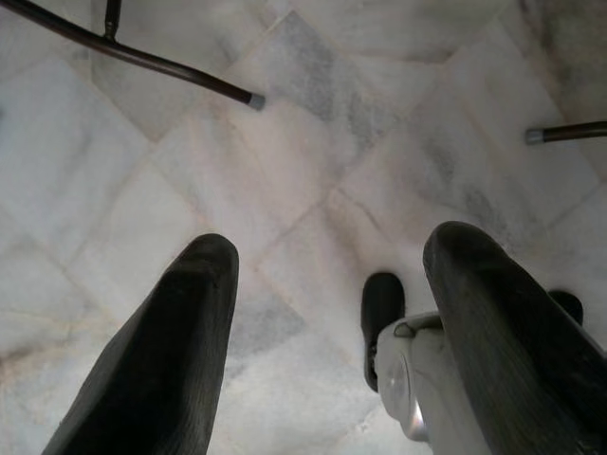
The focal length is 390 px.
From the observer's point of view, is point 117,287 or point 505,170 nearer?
point 505,170

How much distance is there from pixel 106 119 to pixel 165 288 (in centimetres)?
72.4

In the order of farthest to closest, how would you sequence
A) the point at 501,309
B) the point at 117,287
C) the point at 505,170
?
1. the point at 117,287
2. the point at 505,170
3. the point at 501,309

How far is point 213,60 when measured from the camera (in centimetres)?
66.6

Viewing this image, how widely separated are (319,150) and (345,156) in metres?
0.05

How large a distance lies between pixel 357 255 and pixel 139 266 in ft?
1.25

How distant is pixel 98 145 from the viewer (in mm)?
685

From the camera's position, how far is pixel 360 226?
643 millimetres

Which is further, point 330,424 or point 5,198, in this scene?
point 5,198

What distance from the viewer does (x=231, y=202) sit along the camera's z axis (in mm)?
663

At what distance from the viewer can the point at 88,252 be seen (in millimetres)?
688

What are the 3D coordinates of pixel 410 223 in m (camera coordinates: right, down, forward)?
(0.169, -0.006, 0.637)

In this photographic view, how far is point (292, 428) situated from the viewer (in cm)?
65.2

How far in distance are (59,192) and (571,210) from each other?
874mm

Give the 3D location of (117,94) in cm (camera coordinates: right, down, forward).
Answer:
(-33.6, -23.5, 68.0)

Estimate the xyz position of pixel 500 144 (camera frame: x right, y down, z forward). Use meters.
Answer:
(0.313, -0.134, 0.625)

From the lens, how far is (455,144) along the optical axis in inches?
24.83

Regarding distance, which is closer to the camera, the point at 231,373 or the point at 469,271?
the point at 469,271

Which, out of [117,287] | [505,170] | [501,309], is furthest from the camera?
[117,287]

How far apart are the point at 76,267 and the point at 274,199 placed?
38.0 cm

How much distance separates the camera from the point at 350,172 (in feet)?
2.12

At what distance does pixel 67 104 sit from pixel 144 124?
0.15 metres

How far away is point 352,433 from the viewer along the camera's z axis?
25.19 inches
